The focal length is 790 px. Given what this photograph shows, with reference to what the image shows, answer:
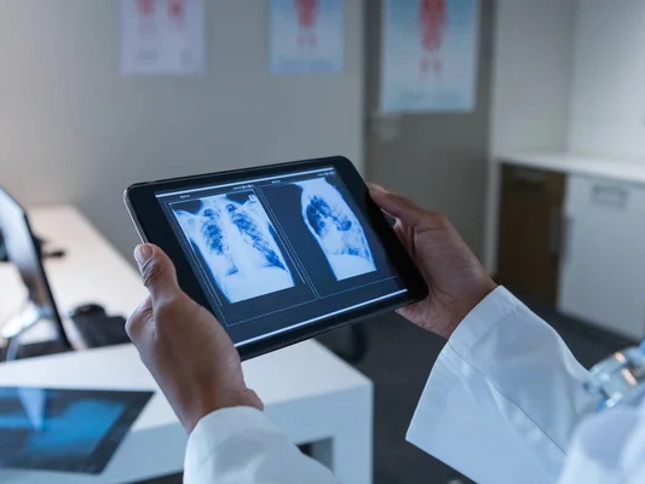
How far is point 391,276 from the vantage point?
3.33 feet

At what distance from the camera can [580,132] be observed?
4.23m

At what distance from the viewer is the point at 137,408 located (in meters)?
1.31

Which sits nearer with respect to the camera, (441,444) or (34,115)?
(441,444)

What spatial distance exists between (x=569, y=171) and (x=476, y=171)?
59 cm

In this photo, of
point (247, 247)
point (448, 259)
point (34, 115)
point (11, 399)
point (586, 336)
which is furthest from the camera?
point (586, 336)

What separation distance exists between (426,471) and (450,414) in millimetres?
1505

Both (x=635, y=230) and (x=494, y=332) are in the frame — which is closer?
(x=494, y=332)

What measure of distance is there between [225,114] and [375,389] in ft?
4.32

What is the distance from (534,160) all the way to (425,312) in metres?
2.93

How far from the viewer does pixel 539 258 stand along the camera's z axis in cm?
391

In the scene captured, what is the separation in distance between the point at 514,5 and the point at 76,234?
2.49 m

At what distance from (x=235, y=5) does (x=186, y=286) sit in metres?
2.67

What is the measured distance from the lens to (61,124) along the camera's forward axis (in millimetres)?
3097

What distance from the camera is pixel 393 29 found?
3712 millimetres

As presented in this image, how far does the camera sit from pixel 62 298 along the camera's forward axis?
6.84 ft

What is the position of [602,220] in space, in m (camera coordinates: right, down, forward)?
(1.25, -0.09, 3.52)

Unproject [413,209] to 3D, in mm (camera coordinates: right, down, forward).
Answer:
(125, -44, 1087)

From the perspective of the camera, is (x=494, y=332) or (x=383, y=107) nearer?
(x=494, y=332)

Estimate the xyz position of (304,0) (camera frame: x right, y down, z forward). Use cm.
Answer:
(-8, -104, 340)

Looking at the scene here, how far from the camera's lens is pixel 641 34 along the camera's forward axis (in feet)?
12.4

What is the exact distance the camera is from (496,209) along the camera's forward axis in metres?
4.17

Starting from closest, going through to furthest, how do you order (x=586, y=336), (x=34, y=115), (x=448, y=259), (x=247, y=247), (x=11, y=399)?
1. (x=247, y=247)
2. (x=448, y=259)
3. (x=11, y=399)
4. (x=34, y=115)
5. (x=586, y=336)
